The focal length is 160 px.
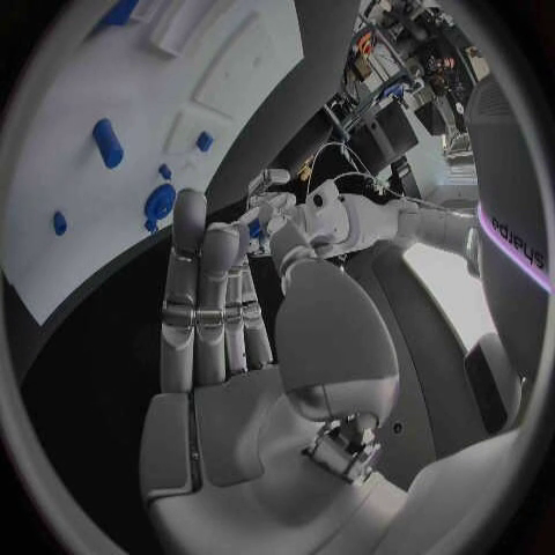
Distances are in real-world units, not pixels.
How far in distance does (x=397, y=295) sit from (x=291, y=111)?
7.089 ft

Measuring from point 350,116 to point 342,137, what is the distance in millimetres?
145

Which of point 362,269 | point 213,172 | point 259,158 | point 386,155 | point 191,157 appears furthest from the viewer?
point 362,269

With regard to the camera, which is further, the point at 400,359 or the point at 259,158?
the point at 400,359

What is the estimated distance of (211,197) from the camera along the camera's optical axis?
0.419 m

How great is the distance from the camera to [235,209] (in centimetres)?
135.4

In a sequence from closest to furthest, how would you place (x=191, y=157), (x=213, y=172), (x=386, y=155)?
(x=191, y=157) < (x=213, y=172) < (x=386, y=155)

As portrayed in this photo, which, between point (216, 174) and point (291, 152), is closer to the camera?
point (216, 174)

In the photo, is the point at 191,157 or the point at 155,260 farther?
the point at 155,260

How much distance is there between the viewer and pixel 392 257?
2.094 m

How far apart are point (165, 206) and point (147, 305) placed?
0.537m

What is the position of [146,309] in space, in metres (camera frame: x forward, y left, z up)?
(0.544, 0.551, -0.112)

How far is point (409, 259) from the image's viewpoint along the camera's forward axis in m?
1.797

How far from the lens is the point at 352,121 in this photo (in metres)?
0.879

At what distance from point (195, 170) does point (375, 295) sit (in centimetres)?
243.5

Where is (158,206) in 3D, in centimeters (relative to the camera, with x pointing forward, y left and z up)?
(20.8, 18.7, 9.4)

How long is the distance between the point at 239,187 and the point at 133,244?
1.472 feet

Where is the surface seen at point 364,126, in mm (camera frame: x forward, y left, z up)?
(853, -698, 915)

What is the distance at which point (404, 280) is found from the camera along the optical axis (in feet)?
5.614

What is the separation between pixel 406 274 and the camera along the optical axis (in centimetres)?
172.5

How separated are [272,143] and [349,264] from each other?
9.609 feet

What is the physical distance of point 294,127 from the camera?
1.610ft

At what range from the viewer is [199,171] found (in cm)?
26.4
